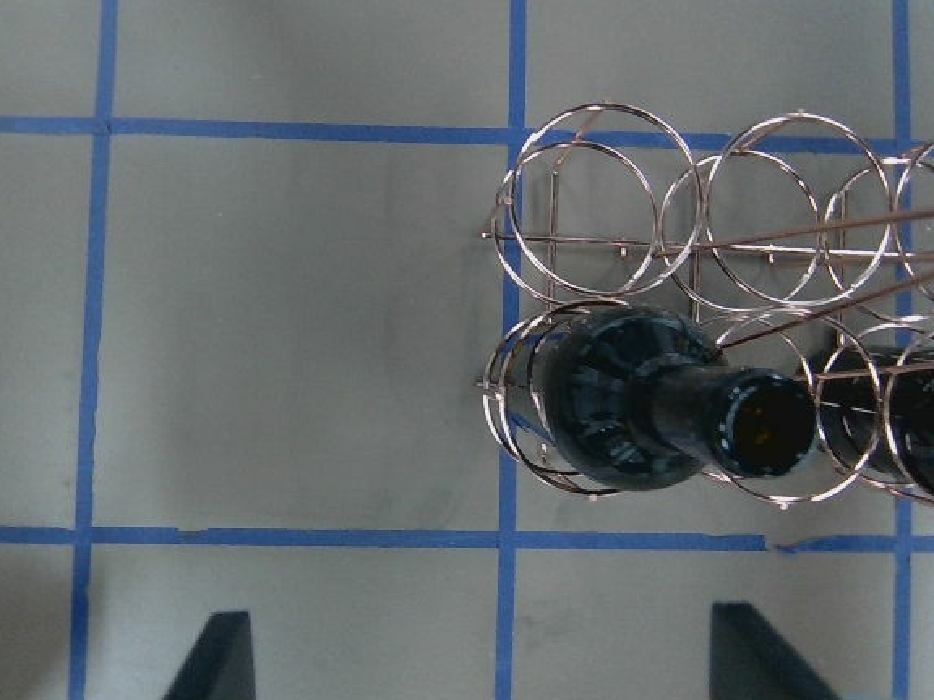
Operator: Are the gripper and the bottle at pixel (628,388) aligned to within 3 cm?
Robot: No.
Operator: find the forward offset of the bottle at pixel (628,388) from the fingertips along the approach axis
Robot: ~9.8 cm.
